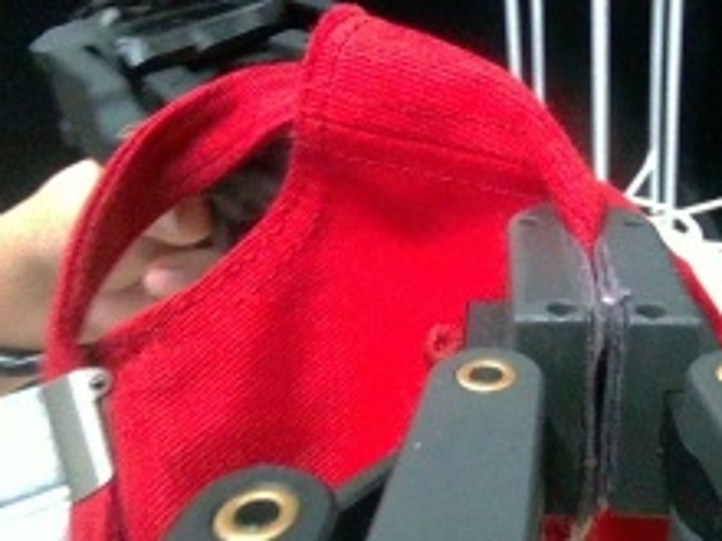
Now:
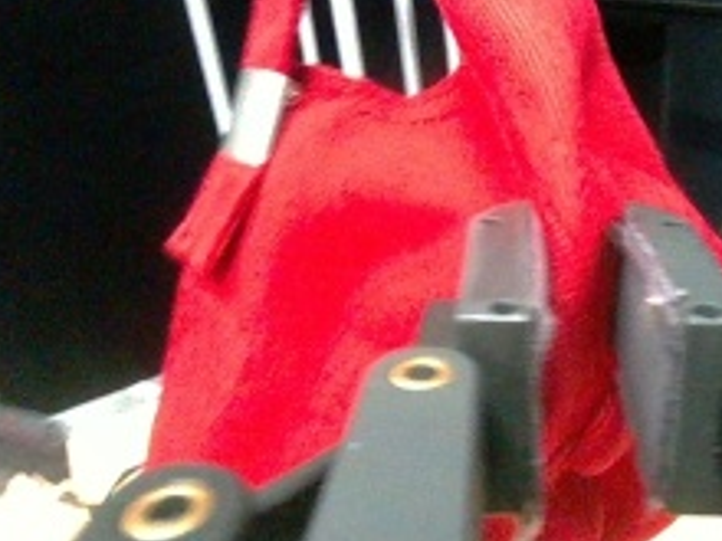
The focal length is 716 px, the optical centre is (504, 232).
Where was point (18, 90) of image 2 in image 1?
hidden
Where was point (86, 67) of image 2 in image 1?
hidden
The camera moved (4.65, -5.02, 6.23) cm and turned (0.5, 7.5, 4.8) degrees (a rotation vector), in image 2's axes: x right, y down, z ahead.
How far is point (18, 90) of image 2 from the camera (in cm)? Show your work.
Same point in image 1: hidden, so can't triangulate
Estimated depth ≈ 100.0 cm
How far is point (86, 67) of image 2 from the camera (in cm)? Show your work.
Same point in image 1: hidden, so can't triangulate
Estimated depth ≈ 104.3 cm
